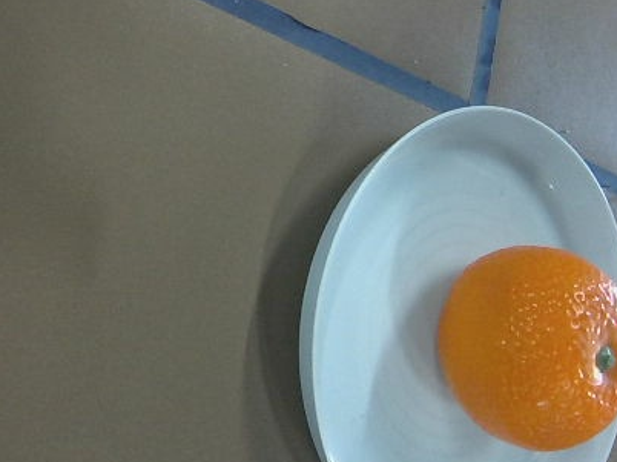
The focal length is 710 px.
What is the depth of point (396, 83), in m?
0.29
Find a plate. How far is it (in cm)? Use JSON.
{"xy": [387, 304], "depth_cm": 28.2}
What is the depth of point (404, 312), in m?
0.29
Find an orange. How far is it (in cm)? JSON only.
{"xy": [534, 347], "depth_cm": 26.0}
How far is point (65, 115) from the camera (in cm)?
22.3
